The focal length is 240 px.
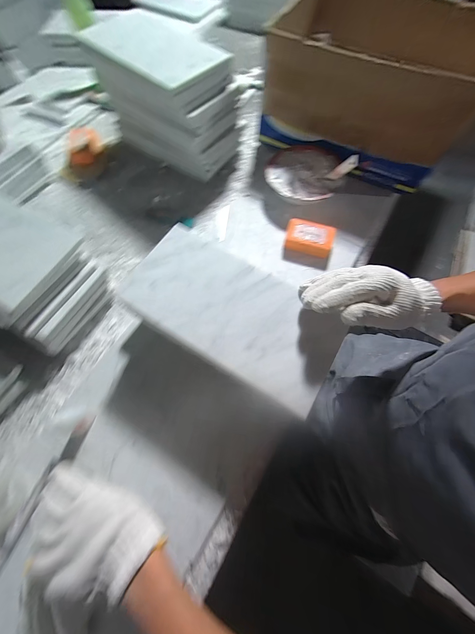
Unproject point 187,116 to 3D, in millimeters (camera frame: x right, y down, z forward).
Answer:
(-96, -380, 447)

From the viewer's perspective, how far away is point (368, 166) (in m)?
0.53

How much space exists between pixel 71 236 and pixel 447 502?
22.21 inches

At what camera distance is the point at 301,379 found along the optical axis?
288 millimetres

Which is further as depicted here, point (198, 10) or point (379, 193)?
point (198, 10)

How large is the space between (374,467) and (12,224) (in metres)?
0.67

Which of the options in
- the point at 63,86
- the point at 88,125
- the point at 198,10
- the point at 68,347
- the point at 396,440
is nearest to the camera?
the point at 396,440

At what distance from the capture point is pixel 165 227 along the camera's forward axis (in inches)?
21.31

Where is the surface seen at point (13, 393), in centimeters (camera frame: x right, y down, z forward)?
(-37.5, 12.7, 39.4)

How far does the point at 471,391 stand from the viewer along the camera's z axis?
184mm

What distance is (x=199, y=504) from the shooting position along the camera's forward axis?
340 mm

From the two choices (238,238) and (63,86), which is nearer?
(238,238)

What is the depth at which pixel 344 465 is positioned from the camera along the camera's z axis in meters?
0.38

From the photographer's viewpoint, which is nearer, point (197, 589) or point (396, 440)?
point (396, 440)

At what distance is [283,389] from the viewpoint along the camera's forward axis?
28.7cm

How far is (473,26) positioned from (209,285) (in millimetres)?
868

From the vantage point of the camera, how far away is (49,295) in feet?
1.26

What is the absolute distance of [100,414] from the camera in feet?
1.27

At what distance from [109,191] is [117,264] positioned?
0.763ft

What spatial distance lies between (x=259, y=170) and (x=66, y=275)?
0.50 metres

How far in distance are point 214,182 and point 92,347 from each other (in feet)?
1.55

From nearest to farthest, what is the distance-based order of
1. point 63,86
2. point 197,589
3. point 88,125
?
point 197,589 → point 88,125 → point 63,86

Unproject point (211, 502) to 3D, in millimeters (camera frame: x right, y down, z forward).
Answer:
(-38, 269, 342)
